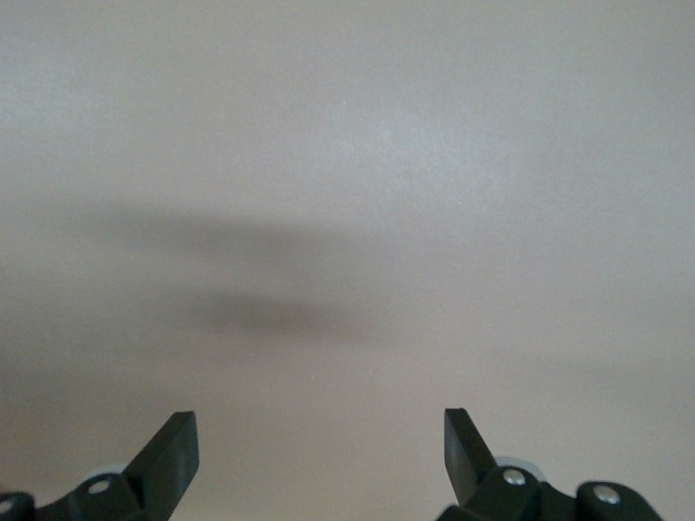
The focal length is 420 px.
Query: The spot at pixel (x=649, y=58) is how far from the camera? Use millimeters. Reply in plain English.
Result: Estimated at 375mm.
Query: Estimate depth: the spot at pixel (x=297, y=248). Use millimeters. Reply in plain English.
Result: 403mm or so.
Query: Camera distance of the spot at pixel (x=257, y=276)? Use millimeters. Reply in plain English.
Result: Estimated at 408mm.
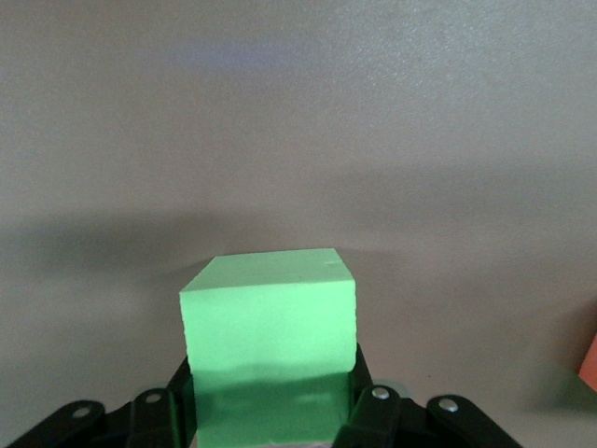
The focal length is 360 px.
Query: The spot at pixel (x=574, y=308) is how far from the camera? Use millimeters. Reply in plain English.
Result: Estimated at 202mm.
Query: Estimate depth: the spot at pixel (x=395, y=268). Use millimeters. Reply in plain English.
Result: 191mm or so.
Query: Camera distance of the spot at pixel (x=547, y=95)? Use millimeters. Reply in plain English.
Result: Estimated at 173mm.
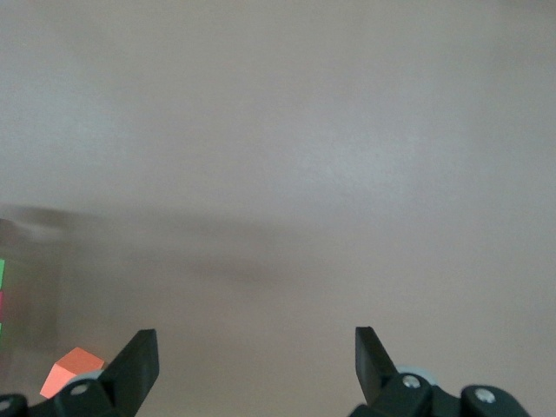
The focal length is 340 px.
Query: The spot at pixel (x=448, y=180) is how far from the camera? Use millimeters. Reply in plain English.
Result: Estimated at 563mm.
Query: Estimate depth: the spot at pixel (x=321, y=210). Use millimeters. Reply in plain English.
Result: 582mm or so.
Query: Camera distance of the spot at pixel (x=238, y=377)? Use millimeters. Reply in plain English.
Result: Estimated at 616mm.
